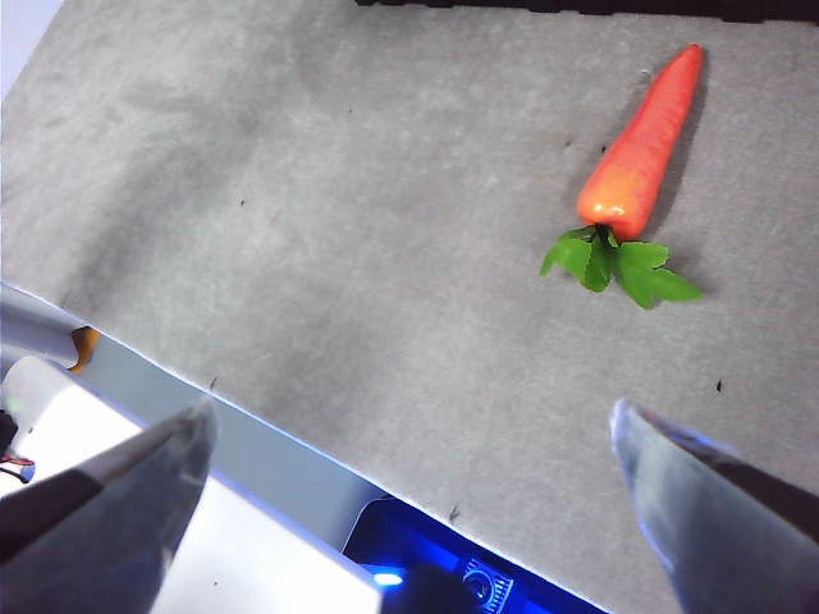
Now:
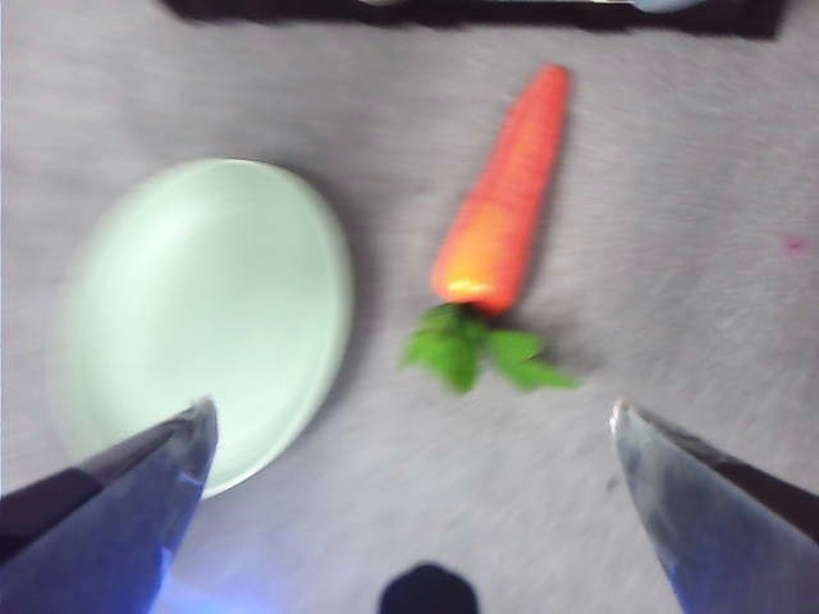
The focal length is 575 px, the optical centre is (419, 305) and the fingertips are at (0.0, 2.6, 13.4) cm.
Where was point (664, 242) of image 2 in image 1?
[784, 193]
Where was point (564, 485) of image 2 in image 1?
[676, 384]
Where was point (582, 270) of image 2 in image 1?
[706, 212]
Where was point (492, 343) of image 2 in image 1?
[625, 256]
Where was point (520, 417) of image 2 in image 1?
[640, 328]
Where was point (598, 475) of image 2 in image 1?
[706, 378]
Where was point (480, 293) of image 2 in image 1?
[617, 216]
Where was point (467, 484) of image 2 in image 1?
[587, 378]
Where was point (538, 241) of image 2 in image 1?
[667, 187]
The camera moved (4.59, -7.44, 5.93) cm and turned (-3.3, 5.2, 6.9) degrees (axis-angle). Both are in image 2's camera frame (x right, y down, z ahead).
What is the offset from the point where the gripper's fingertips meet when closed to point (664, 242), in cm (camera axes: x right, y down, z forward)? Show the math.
Match in image 1: (784, 193)
Lens distortion: small
Without the rotation = (784, 193) rotated by (3.3, -5.2, -6.9) degrees = (702, 126)
Disparity in y = 126 - 242 = -116 px
Pixels from centre = 126 - 305 = -179 px
Depth = (focal length × move down - pixels from centre × move ahead) / disparity = (575 × (-7.44) - (-179) × 5.93) / (-116) = (-4278 - (-1061.47)) / (-116) = -3216.53 / (-116) = 27.7 cm
Right of the camera = (x - centre x) × depth / focal length = (664 - 419) × 27.7 / 575 = 11.8 cm
Down from the camera = (y - centre y) × depth / focal length = (242 - 305) × 27.7 / 575 = -3.0 cm
Offset = (right, down, depth) - fingertips = (11.8, -3.0, 27.7) - (0.0, 2.6, 13.4) = (11.8, -5.6, 14.3) cm
Would the fingertips close on that exact spot? no
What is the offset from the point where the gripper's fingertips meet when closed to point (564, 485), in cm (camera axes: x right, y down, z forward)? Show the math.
Match in image 1: (676, 384)
Lens distortion: small
Without the rotation = (676, 384) rotated by (3.3, -5.2, -6.9) degrees = (620, 321)
Disparity in y = 321 - 485 = -164 px
Pixels from centre = 321 - 305 = 16 px
Depth = (focal length × move down - pixels from centre × move ahead) / disparity = (575 × (-7.44) - 16 × 5.93) / (-164) = (-4278 - 94.88) / (-164) = -4372.88 / (-164) = 26.7 cm
Right of the camera = (x - centre x) × depth / focal length = (564 - 419) × 26.7 / 575 = 6.7 cm
Down from the camera = (y - centre y) × depth / focal length = (485 - 305) × 26.7 / 575 = 8.4 cm
Offset = (right, down, depth) - fingertips = (6.7, 8.4, 26.7) - (0.0, 2.6, 13.4) = (6.7, 5.8, 13.3) cm
Would the fingertips close on that exact spot? no
